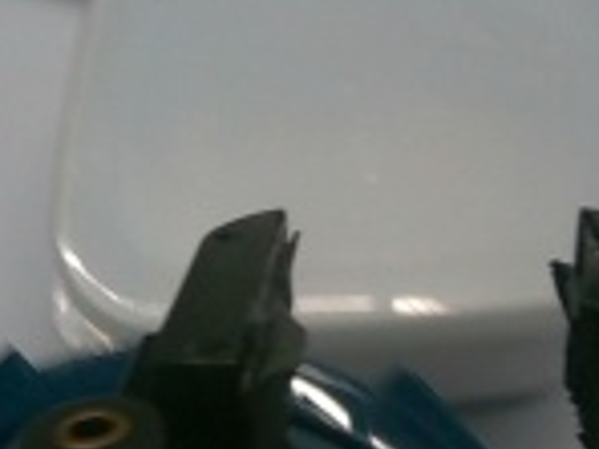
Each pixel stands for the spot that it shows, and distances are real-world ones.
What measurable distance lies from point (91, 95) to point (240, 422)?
0.140 meters

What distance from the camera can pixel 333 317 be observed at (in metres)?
0.173

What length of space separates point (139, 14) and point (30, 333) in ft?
0.312

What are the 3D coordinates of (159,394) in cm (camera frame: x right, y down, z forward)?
(-1.2, 1.5, 7.7)

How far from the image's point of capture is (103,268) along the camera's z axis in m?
0.181

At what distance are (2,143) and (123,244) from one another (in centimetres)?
12.0

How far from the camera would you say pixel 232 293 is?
0.088 meters

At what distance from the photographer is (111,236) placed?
0.603 ft

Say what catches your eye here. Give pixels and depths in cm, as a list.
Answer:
- white square lidded container [362,131]: 19.0 cm

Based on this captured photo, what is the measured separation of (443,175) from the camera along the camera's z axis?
0.183 m

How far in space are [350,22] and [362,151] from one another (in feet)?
0.114

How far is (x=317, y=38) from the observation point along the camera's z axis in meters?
0.202

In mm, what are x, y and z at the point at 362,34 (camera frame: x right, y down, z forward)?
(15, -43, 201)

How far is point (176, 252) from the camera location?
0.181 meters

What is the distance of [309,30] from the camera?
0.665ft
